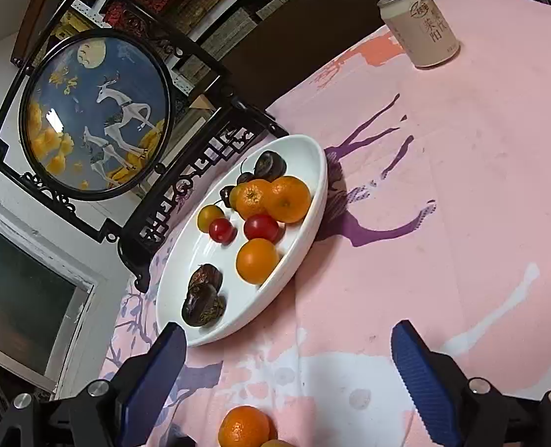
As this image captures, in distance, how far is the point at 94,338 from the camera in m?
1.137

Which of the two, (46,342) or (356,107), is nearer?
(356,107)

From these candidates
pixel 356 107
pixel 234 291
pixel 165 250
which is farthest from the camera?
pixel 165 250

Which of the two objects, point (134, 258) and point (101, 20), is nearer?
point (134, 258)

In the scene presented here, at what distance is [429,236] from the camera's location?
0.559 feet

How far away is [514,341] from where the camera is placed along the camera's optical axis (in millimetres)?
98

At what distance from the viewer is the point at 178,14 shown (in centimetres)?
94.7

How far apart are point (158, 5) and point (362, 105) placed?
110.2 centimetres

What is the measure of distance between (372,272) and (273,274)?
66 millimetres

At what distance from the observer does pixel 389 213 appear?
8.13 inches

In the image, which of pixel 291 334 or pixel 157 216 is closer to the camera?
pixel 291 334

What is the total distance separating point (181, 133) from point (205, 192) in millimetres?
855

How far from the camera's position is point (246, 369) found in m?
0.218

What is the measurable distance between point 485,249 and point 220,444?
20.0 centimetres

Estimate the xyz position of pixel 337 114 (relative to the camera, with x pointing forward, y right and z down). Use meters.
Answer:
(0.360, 0.076, -0.138)

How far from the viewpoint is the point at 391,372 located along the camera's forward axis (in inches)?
5.46

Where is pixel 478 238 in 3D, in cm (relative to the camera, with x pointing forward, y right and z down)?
(14.2, 11.3, 0.7)

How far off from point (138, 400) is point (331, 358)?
130 mm

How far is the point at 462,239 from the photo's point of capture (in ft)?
0.495

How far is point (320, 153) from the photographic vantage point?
25.7 cm

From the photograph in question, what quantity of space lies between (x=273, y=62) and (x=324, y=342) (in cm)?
110.8

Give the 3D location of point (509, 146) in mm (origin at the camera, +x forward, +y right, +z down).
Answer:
(152, 153, -55)

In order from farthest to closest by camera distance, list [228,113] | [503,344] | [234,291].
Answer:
1. [228,113]
2. [234,291]
3. [503,344]
